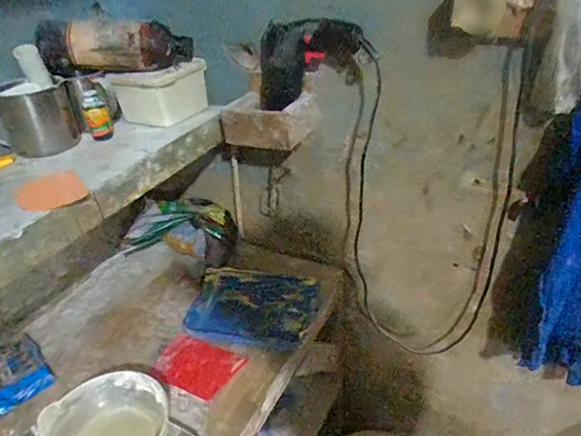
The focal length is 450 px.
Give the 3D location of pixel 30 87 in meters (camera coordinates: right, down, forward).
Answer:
(-0.399, -0.200, 0.691)

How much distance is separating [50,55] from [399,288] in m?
0.79

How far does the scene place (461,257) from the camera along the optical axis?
849mm

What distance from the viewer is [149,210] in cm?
93.7

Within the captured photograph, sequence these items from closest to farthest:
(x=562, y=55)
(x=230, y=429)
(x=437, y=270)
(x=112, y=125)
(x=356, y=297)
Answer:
(x=562, y=55) < (x=230, y=429) < (x=112, y=125) < (x=437, y=270) < (x=356, y=297)

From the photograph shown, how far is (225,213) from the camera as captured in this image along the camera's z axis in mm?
1031

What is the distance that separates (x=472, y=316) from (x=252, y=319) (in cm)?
44.3

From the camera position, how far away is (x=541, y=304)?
2.720ft

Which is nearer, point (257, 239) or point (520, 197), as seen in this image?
point (520, 197)

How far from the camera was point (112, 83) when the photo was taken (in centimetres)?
79.5

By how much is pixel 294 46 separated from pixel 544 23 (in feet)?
1.23

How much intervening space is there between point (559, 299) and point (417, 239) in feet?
0.87

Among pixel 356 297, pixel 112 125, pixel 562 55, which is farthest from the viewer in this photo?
pixel 356 297

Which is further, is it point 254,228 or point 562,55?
point 254,228

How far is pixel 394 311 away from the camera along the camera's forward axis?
0.99 m

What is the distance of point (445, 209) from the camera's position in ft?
2.62

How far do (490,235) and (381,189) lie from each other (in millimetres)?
206

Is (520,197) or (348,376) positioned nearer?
(520,197)

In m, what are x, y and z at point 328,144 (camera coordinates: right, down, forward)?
(0.072, -0.139, 0.851)

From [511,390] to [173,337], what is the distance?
71.0cm

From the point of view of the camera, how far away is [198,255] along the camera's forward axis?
3.193ft

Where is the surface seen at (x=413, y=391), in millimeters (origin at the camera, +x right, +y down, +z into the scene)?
(287, 405, 1051)

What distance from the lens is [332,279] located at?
1013mm
